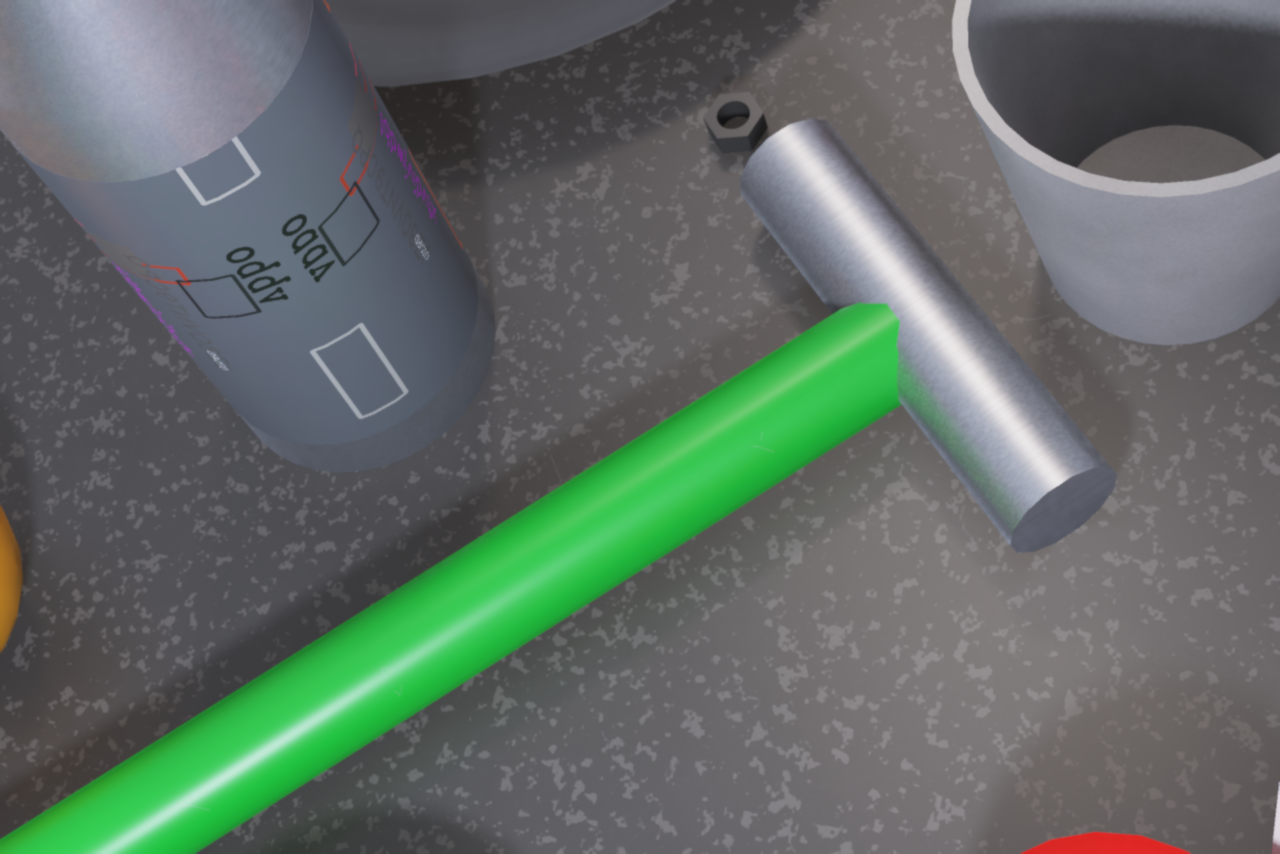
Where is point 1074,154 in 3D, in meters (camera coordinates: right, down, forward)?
(0.099, -0.062, 0.502)

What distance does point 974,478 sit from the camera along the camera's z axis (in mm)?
460

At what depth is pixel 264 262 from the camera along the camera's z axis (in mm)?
437

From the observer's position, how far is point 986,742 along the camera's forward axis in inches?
17.86

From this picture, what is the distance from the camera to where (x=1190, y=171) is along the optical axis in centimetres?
49.9

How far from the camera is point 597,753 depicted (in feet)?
1.547

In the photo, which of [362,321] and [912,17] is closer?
[362,321]

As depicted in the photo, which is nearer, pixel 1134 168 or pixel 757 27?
pixel 1134 168

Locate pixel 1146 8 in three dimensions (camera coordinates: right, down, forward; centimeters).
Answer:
(11.0, -9.1, 47.7)

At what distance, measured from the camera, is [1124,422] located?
479mm

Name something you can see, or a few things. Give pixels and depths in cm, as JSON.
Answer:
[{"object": "nut", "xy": [732, 110], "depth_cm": 53.5}]

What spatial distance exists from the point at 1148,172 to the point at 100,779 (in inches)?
10.60

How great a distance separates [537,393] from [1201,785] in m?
0.175

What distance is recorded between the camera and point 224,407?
533 mm

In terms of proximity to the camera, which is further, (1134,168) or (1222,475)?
(1134,168)

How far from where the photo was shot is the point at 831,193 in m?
0.491

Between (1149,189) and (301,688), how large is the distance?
20.2cm

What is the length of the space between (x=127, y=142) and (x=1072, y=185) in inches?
6.93
